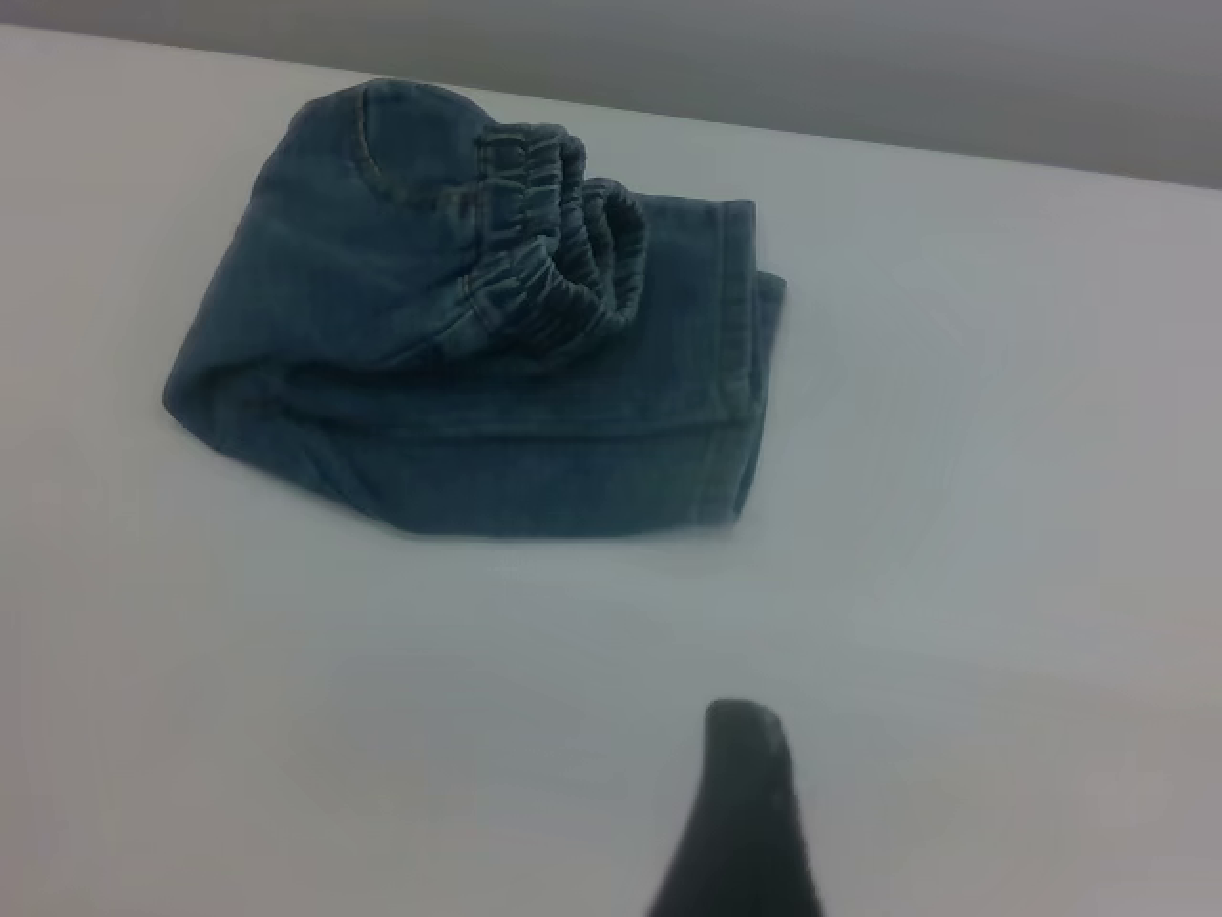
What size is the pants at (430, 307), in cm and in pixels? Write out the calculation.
Actual size ≈ 29.6 cm
Endpoints: (237, 231), (761, 438)
Size in the image = sqrt((761 - 237)^2 + (438 - 231)^2) = 563 px
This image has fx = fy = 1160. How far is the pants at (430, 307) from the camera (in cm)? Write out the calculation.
Distance from the camera = focal length * actual size / size in the image = 1160 * 29.6 / 563 = 61.0 cm
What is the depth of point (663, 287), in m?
0.654
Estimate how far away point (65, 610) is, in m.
0.533
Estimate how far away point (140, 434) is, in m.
0.599
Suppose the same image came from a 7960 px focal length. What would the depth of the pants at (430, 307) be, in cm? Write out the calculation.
Distance from the camera = focal length * actual size / size in the image = 7960 * 29.6 / 563 = 418.5 cm
